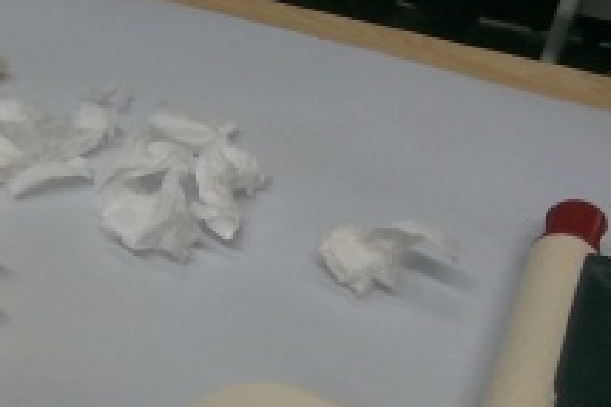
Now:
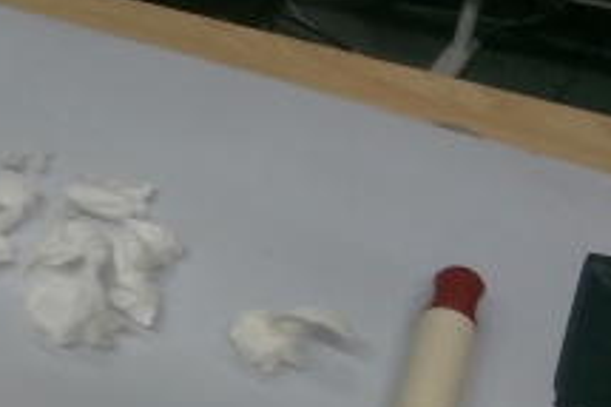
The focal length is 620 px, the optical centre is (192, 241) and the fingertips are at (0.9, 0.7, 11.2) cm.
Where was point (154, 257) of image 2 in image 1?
[238, 178]
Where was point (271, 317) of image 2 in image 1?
[366, 232]
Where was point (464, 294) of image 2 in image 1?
[584, 224]
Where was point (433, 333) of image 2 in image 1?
[550, 257]
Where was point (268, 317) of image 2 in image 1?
[362, 232]
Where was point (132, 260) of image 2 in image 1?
[215, 175]
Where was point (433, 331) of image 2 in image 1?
[549, 256]
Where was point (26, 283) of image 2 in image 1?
[102, 198]
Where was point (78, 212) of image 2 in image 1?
[159, 137]
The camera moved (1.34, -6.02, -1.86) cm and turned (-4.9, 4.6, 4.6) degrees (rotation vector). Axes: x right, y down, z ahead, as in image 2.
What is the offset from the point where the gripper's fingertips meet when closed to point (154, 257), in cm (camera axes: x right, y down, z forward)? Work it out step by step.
In image 1: (238, 178)
Lens distortion: small
Corrected for the turn = (238, 178) rotated by (4.9, -4.6, -4.6) degrees = (181, 123)
Shift in y = 123 - 257 = -134 px
Pixels from centre = 123 - 241 = -118 px
Depth = (focal length * move down - pixels from centre * move ahead) / shift = (620 * (-6.02) - (-118) * (-1.86)) / (-134) = (-3732.4 - 219.48) / (-134) = -3951.88 / (-134) = 29.5 cm
Right of the camera = (x - centre x) * depth / focal length = (154 - 192) * 29.5 / 620 = -1.8 cm
Down from the camera = (y - centre y) * depth / focal length = (257 - 241) * 29.5 / 620 = 0.8 cm
Offset = (right, down, depth) - fingertips = (-1.8, 0.8, 29.5) - (0.9, 0.7, 11.2) = (-2.7, 0.1, 18.3) cm
Between the fingers? no
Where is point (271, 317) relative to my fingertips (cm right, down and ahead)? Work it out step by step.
In image 1: (366, 232)
Lens distortion: small
Corrected for the turn = (366, 232) rotated by (4.9, -4.6, -4.6) degrees = (311, 168)
Shift in y = 168 - 317 = -149 px
Pixels from centre = 168 - 241 = -73 px
Depth = (focal length * move down - pixels from centre * move ahead) / shift = (620 * (-6.02) - (-73) * (-1.86)) / (-149) = (-3732.4 - 135.78) / (-149) = -3868.18 / (-149) = 26.0 cm
Right of the camera = (x - centre x) * depth / focal length = (271 - 192) * 26.0 / 620 = 3.3 cm
Down from the camera = (y - centre y) * depth / focal length = (317 - 241) * 26.0 / 620 = 3.2 cm
Offset = (right, down, depth) - fingertips = (3.3, 3.2, 26.0) - (0.9, 0.7, 11.2) = (2.4, 2.5, 14.8) cm
Between the fingers? no
